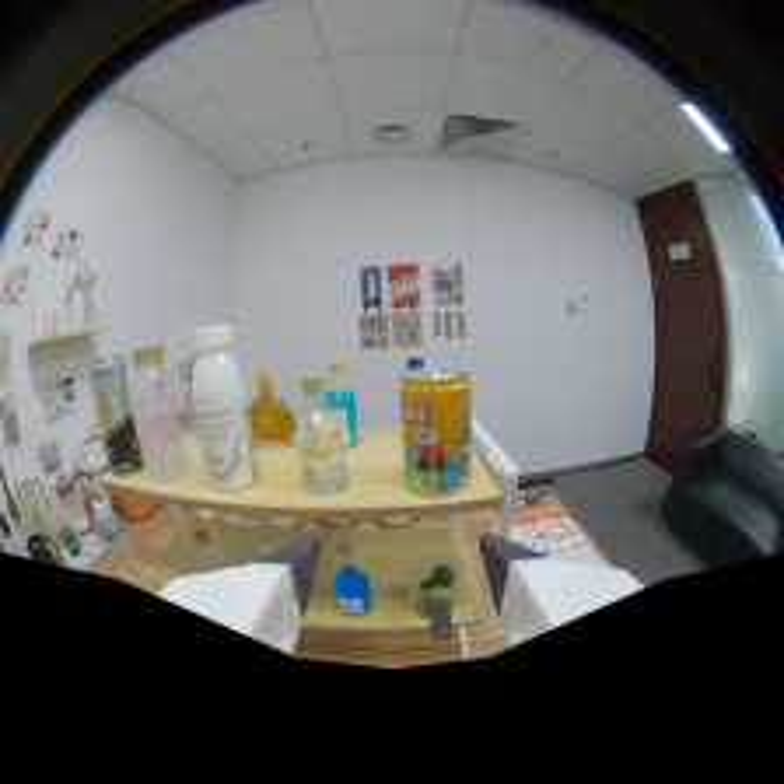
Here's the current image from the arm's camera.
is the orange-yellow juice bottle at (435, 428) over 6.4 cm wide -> Nope.
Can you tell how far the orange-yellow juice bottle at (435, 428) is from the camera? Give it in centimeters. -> 21.7 cm.
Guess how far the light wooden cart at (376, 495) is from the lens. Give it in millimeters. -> 240 mm.
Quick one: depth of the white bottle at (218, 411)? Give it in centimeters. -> 22.8 cm.
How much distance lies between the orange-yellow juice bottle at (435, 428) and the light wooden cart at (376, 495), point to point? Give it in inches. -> 3.0 in.
